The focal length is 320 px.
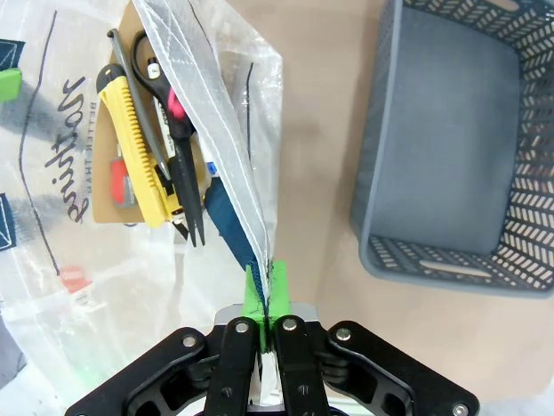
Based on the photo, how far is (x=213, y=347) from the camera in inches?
3.86

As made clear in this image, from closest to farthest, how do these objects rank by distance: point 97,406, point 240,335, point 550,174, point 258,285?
point 97,406 → point 240,335 → point 258,285 → point 550,174

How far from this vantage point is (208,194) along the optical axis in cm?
23.9

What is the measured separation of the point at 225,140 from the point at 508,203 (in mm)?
402

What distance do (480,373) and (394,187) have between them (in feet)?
1.12

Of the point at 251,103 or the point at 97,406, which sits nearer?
the point at 97,406

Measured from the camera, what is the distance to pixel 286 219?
14.56 inches

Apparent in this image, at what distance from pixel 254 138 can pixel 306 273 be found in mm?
168

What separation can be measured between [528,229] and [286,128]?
328 millimetres

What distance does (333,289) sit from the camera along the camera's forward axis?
0.38 m

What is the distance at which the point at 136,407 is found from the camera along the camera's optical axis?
72mm

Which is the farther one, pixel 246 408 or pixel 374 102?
pixel 374 102

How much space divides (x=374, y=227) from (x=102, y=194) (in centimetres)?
28.9

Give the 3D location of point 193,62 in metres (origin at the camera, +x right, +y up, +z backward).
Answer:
(-0.033, 0.057, -0.115)

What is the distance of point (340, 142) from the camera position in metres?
0.35

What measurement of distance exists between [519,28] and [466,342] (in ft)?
1.43

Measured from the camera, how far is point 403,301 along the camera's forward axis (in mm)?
378

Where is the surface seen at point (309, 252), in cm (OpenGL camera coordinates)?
(3.7, -5.2, -37.4)

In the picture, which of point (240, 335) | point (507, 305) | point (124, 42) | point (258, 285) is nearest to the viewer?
point (240, 335)

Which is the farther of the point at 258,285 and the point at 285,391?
the point at 258,285

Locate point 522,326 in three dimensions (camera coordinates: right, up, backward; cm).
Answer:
(38.4, -18.3, -37.7)

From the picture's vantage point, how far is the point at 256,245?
4.99 inches

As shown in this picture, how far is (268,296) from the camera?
0.409 feet
